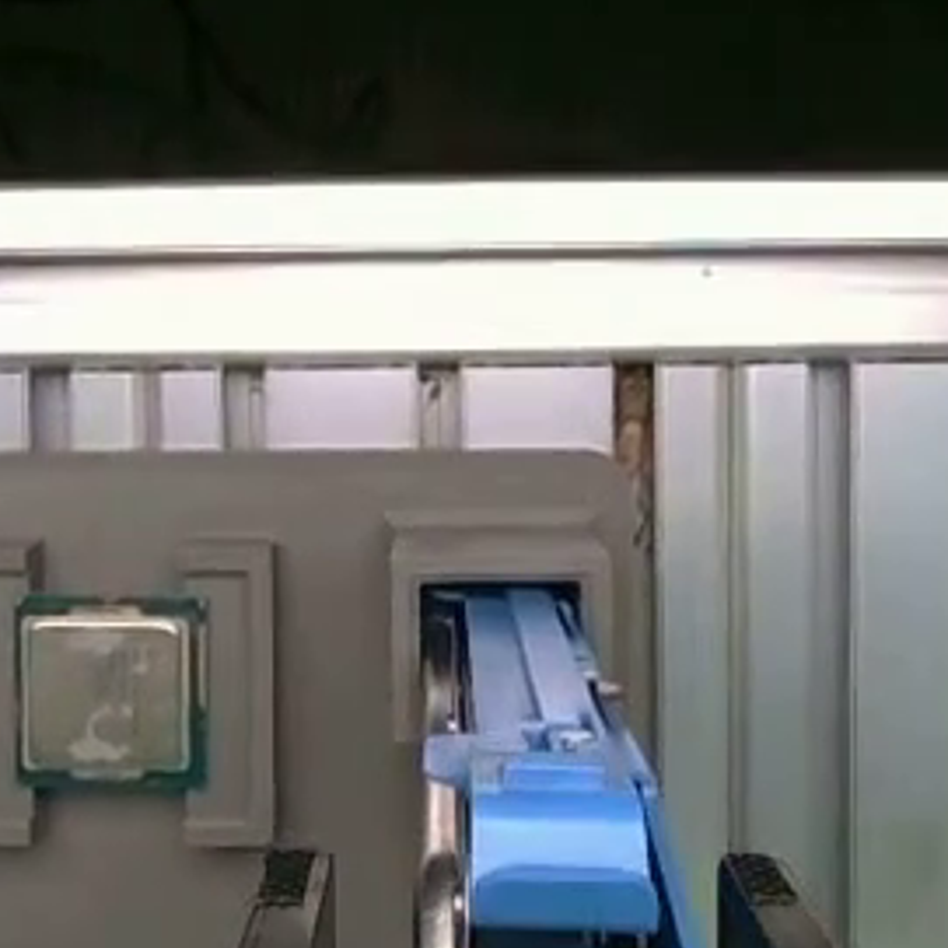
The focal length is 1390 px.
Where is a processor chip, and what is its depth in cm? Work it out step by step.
Location: (110, 666)
Endpoints: (110, 603), (110, 785)
Size in pixels = 785 - 603 = 182 px
Physical size: about 3.5 cm
Distance from the camera = focal length * physical size / size in pixels = 1390 * 3.5 / 182 = 26.7 cm
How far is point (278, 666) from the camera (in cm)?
27.4
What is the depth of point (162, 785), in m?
0.267
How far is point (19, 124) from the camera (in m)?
1.118
